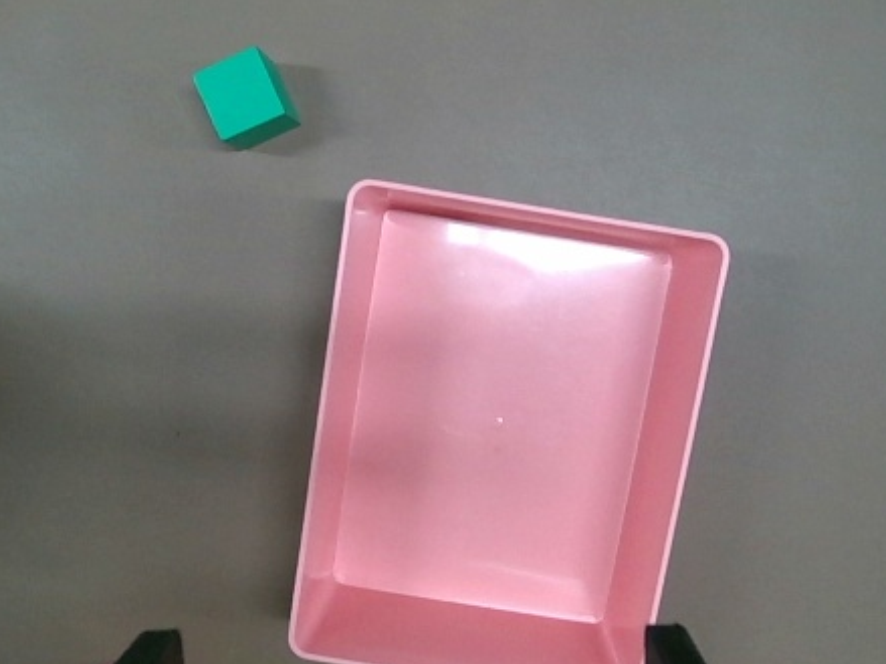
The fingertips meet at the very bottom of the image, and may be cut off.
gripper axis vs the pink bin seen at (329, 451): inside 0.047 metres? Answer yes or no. No.
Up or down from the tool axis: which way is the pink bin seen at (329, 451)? Down.
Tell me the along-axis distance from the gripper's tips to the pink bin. 0.380 metres.
